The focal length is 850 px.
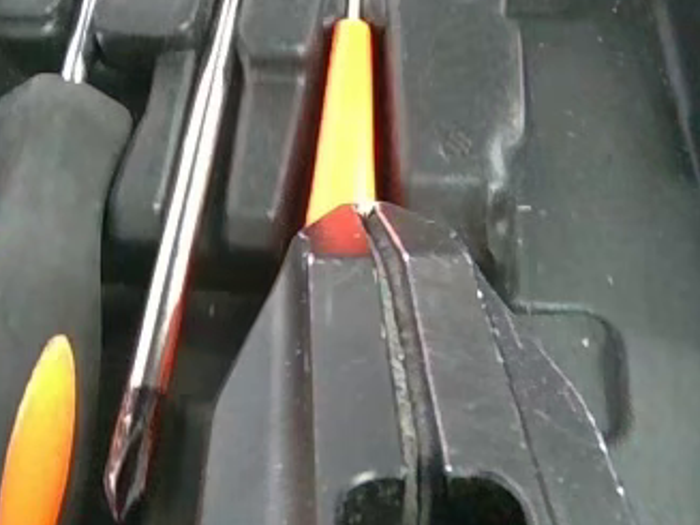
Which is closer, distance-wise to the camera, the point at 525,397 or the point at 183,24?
the point at 525,397

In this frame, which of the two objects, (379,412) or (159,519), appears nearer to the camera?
(379,412)

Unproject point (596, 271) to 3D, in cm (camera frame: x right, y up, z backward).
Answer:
(3.6, -0.1, -12.7)

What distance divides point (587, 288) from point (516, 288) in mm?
10

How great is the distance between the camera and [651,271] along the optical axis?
12.7 cm

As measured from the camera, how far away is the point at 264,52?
12.3 cm

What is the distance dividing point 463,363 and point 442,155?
0.044 m

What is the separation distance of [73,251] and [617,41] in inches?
3.81

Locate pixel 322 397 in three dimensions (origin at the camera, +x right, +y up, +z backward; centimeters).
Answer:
(-0.2, -1.1, -7.1)

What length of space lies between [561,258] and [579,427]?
2.18 inches

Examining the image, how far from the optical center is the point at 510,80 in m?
0.121

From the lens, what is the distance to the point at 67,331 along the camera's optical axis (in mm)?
103

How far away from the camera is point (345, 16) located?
129 millimetres

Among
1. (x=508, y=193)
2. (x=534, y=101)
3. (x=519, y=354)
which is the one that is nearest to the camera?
(x=519, y=354)

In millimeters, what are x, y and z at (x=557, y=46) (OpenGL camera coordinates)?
(35, 37, -145)

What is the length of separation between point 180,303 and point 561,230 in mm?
58

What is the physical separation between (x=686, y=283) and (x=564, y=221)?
0.063ft

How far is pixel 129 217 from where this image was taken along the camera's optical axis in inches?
4.53

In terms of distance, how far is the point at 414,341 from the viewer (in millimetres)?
83

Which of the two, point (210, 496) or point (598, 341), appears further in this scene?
point (598, 341)

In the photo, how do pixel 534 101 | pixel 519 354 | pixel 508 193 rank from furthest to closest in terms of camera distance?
1. pixel 534 101
2. pixel 508 193
3. pixel 519 354

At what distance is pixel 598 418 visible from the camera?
0.386 ft

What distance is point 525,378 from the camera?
0.269 feet
